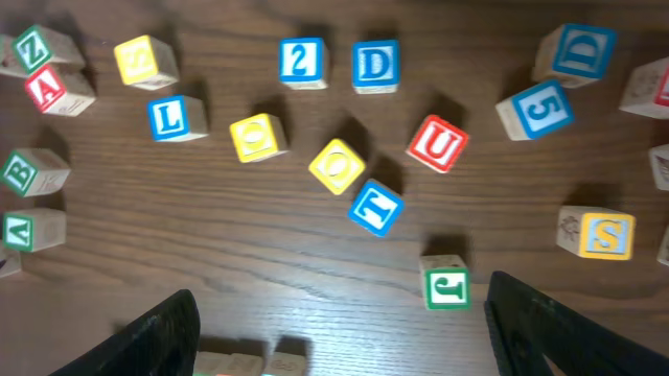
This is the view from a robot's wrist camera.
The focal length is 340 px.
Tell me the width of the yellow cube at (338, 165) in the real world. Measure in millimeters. 32 mm
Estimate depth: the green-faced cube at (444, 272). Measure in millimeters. 236 mm
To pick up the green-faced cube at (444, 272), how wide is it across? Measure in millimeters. 31 mm
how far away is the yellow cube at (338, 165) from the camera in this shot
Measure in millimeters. 240 mm
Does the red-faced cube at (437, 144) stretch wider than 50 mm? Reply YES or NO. NO
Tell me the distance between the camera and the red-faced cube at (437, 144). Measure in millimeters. 228 mm
